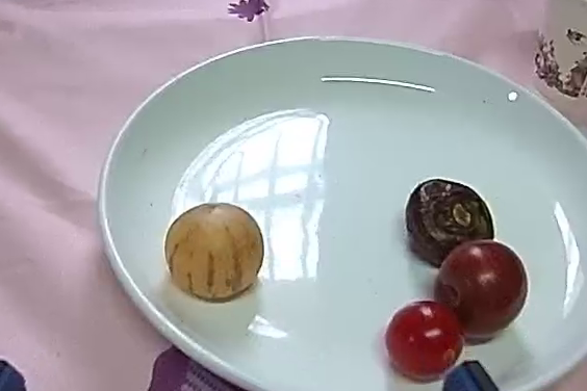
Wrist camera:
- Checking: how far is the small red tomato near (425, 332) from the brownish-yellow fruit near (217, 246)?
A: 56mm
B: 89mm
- B
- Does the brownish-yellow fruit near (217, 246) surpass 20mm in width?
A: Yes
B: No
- A
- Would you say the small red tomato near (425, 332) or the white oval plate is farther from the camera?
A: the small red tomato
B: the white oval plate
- B
